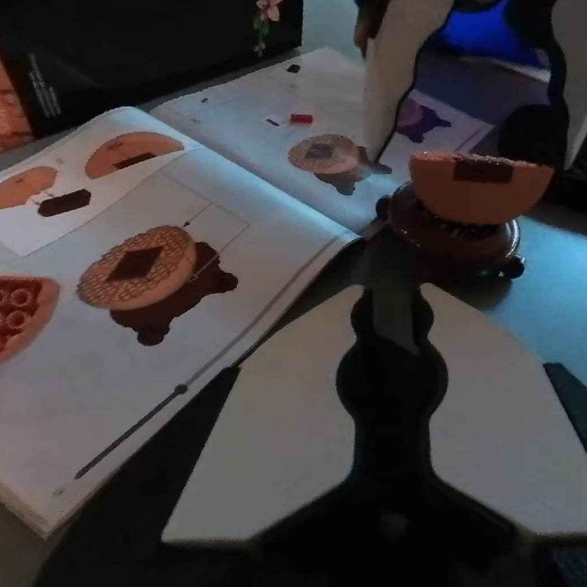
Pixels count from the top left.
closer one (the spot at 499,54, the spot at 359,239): spot at 359,239
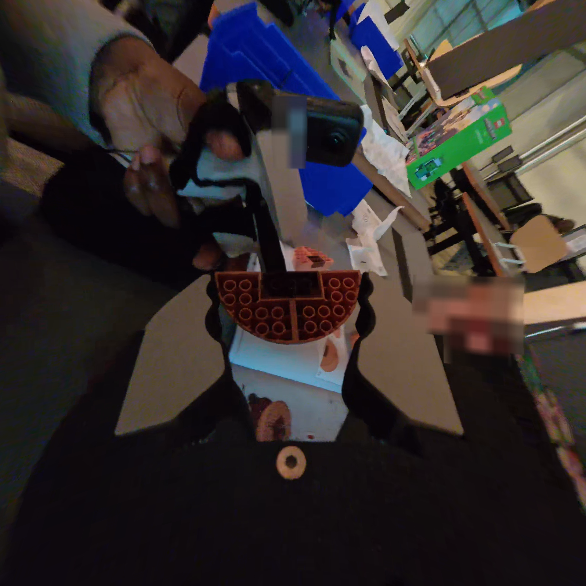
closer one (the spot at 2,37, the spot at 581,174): spot at 2,37
